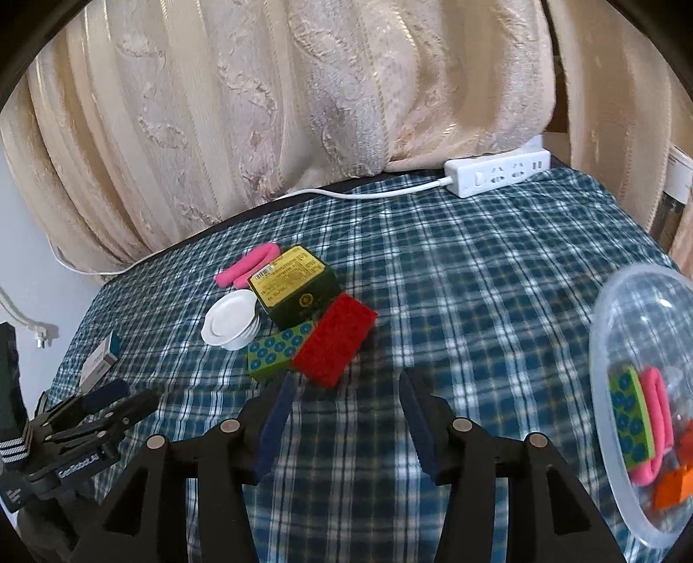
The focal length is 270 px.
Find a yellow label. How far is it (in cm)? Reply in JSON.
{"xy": [297, 266], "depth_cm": 23.2}
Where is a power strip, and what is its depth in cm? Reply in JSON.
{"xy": [477, 174], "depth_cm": 27.4}
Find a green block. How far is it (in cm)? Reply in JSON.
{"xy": [273, 352], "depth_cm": 19.6}
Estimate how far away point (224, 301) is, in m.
0.248
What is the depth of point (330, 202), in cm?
37.8
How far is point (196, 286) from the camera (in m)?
0.333
